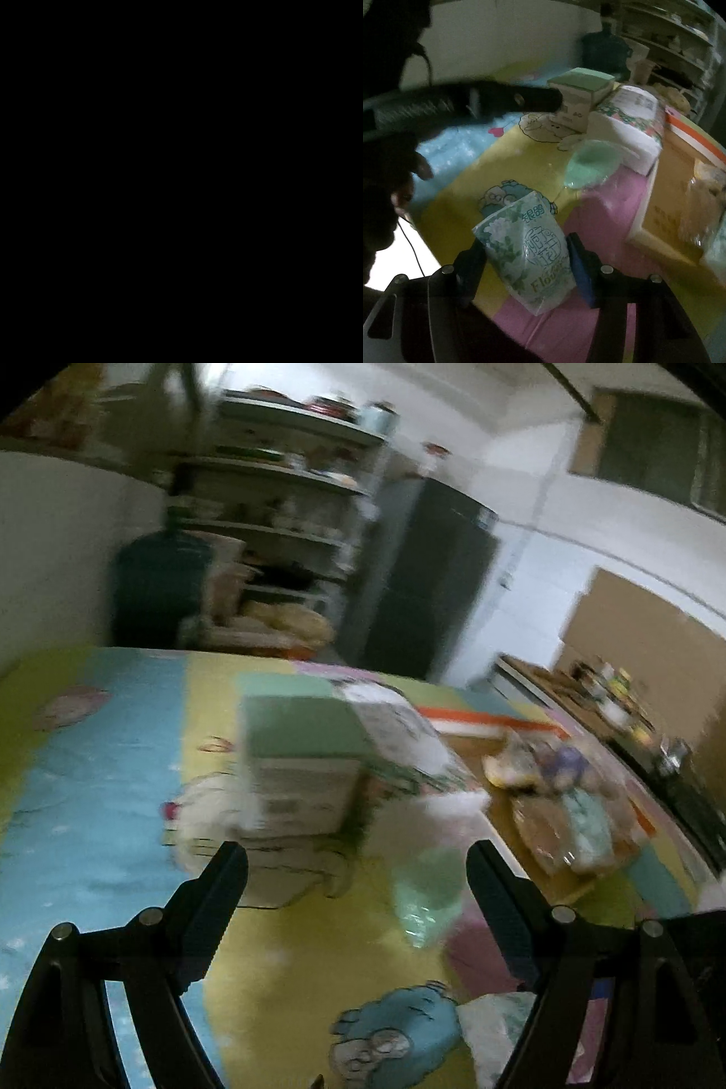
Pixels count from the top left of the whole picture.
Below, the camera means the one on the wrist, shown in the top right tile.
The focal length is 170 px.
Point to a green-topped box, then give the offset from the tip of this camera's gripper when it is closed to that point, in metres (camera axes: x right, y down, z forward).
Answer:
(581,81), offset (0.055, -0.157, 0.042)

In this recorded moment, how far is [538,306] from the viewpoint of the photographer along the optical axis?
0.088 metres

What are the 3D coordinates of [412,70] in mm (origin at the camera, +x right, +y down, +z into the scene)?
(-266, -242, 220)

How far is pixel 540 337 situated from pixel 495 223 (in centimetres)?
9.3

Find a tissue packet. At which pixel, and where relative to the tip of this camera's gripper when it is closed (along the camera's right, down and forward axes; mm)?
(527, 251), offset (1, -3, -34)

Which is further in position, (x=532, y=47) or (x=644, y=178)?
(x=532, y=47)

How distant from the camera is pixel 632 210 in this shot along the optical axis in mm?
143

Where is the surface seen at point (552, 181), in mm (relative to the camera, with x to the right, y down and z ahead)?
(8, 0, 166)

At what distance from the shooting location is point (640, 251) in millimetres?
119

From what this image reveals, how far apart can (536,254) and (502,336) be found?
7.6 cm

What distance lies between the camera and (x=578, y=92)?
0.537 ft

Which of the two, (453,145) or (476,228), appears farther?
(453,145)

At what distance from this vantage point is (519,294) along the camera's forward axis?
87mm

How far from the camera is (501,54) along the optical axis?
0.397m

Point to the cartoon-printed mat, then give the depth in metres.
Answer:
(466,179), 0.173 metres

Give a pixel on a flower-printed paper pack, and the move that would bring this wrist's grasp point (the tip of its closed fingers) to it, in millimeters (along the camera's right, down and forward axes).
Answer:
(630, 117), offset (92, -104, 13)

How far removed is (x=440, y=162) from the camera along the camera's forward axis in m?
0.191

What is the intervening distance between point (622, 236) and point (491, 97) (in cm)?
13.7

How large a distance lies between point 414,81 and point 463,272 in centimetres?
39.2

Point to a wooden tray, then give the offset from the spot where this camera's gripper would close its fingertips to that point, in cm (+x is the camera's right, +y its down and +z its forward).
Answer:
[669, 201], offset (14.6, -2.4, 2.1)

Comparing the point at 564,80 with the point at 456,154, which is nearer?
the point at 564,80

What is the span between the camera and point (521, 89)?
0.075 meters

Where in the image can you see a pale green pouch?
(592, 165)
